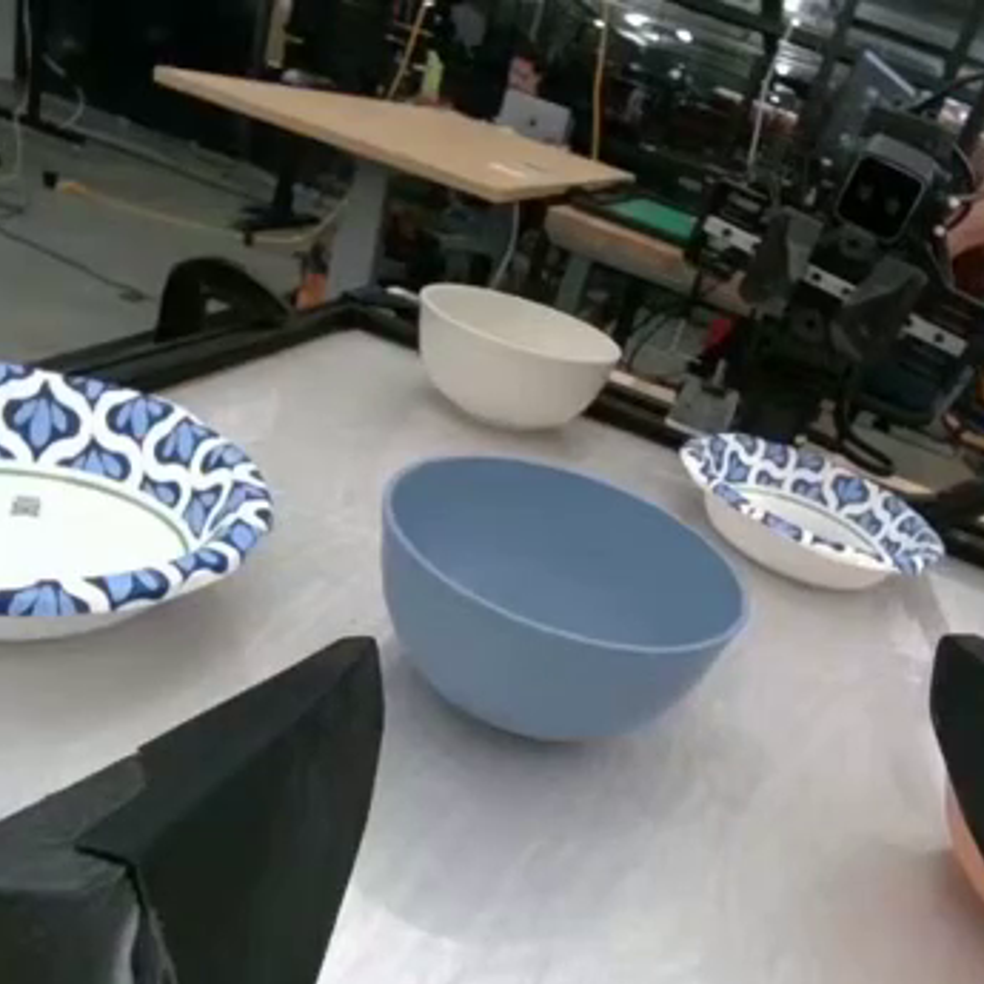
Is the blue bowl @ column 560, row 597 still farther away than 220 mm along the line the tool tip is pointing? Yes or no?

Yes

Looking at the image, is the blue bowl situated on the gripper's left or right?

Looks like left.

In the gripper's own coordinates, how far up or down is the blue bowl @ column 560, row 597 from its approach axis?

Shift 127 mm down.

